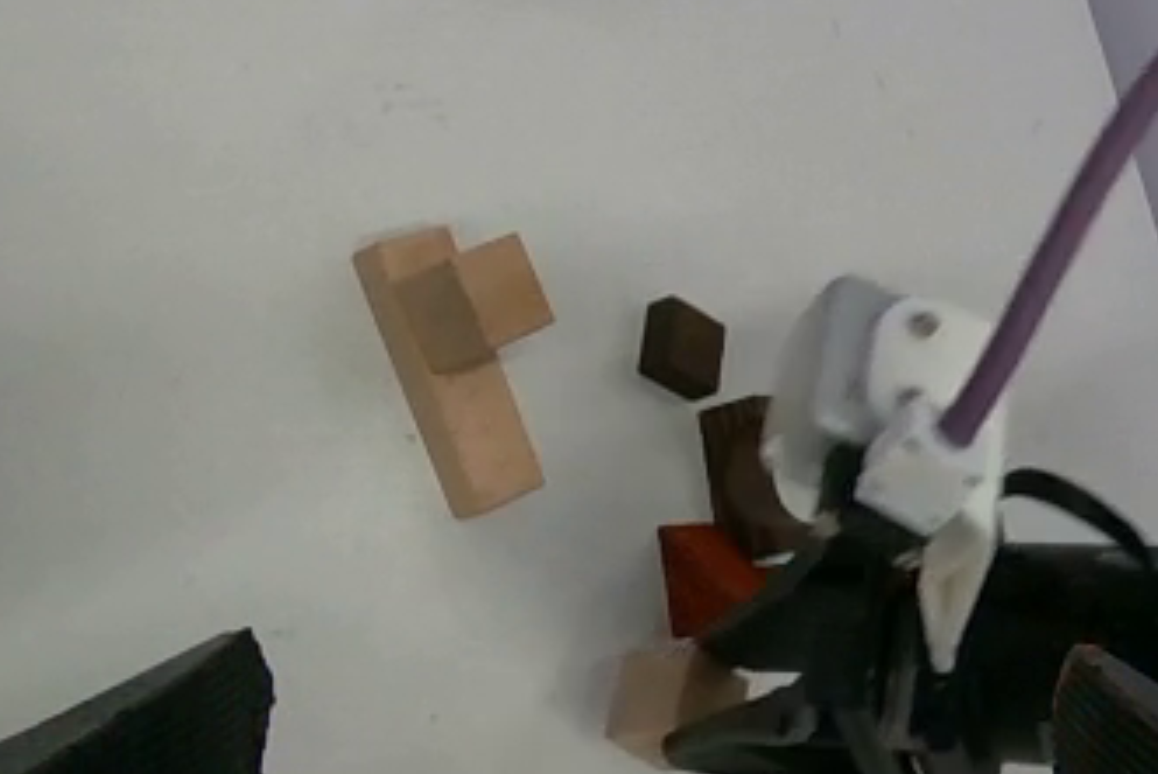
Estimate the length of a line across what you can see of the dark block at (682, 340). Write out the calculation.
Actual span ≈ 3.3 cm
Edges: (675, 392), (688, 306)
Span in pixels = √((688 − 675)² + (392 − 306)²) = 87 px
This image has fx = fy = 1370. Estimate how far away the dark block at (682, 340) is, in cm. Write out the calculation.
Depth = focal length × actual span ÷ span in pixels = 1370 × 3.3 ÷ 87 = 52.0 cm
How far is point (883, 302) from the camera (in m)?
0.289
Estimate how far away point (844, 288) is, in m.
0.288
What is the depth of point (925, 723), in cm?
31.3
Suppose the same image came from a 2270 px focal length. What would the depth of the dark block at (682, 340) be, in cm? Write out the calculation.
Depth = focal length × actual span ÷ span in pixels = 2270 × 3.3 ÷ 87 = 86.1 cm
